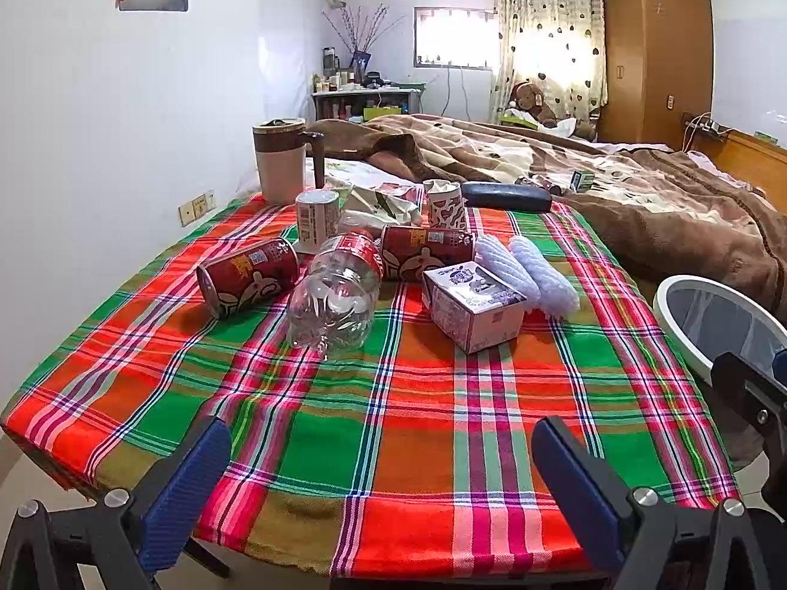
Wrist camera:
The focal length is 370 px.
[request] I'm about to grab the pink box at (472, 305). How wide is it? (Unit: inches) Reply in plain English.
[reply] Edge to edge, the pink box at (472, 305) spans 3.3 in.
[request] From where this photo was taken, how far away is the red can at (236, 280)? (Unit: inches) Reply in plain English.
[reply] The red can at (236, 280) sits 11.2 in from the camera.
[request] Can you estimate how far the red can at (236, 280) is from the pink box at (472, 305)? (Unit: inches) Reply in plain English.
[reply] In the real scene, the pink box at (472, 305) and the red can at (236, 280) are separated by 7.3 in, point to point.
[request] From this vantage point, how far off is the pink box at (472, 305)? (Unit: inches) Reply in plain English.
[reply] From where the picture was taken, the pink box at (472, 305) is about 9.6 in away.
